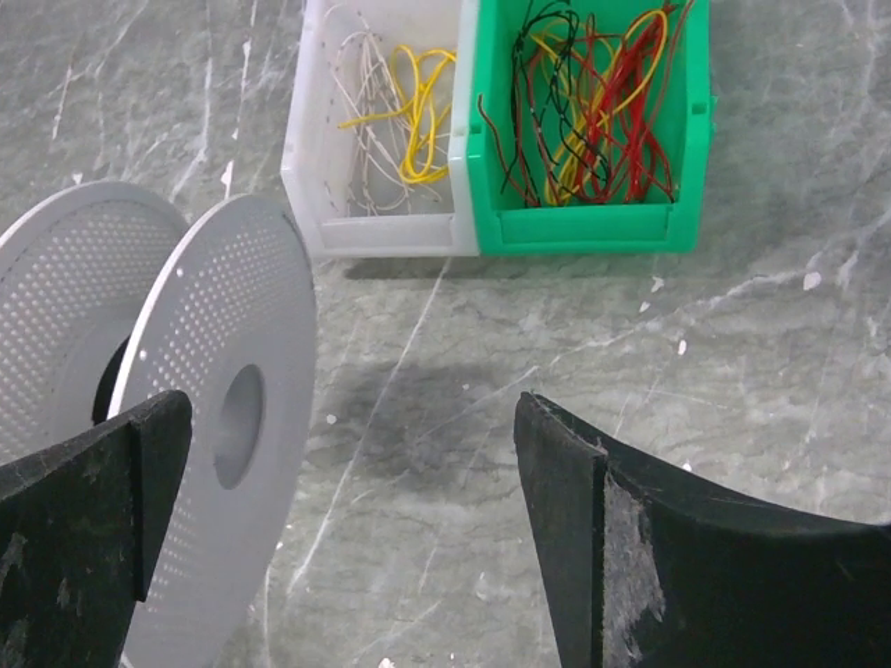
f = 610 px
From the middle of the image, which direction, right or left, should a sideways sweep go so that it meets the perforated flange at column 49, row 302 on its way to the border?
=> Left
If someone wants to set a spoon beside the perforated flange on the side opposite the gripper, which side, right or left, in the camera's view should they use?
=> Left
